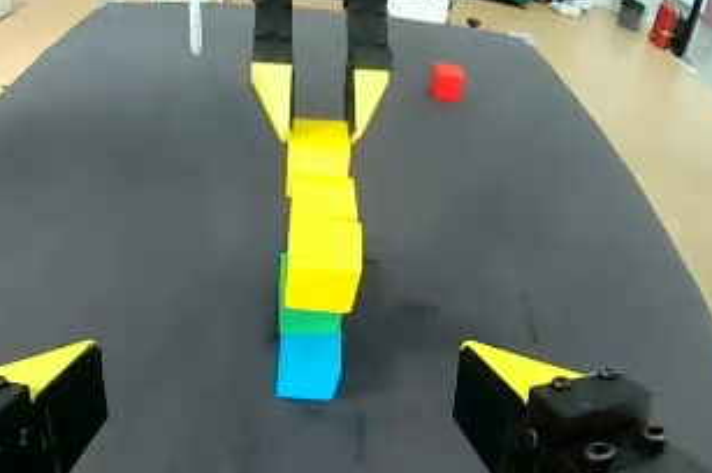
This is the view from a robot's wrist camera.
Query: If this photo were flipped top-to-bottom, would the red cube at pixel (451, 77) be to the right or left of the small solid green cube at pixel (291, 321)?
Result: Right
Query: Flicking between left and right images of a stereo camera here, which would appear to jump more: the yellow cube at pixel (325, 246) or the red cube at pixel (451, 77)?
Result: The yellow cube
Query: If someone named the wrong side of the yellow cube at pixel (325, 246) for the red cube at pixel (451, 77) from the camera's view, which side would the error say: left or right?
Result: Left
